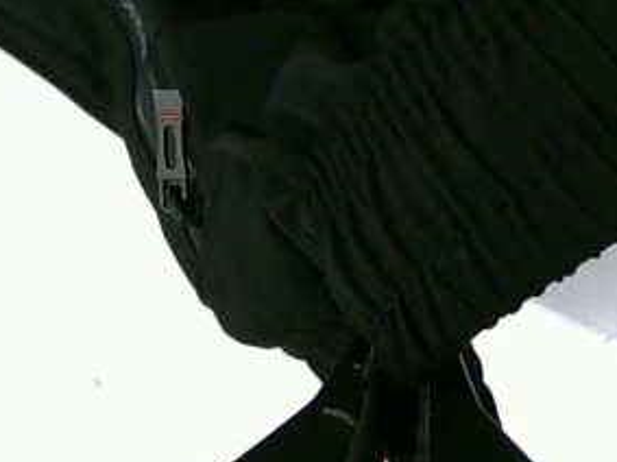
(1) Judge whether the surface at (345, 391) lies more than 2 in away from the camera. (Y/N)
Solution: Y
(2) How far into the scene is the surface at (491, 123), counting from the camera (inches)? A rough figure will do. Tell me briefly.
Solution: Roughly 4 in.
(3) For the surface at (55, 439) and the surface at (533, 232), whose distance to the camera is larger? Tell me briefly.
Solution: My answer is the surface at (55, 439).
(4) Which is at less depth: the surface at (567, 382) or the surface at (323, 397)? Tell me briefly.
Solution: The surface at (323, 397) is closer to the camera.
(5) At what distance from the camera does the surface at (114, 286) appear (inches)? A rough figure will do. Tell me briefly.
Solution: Around 12 in.
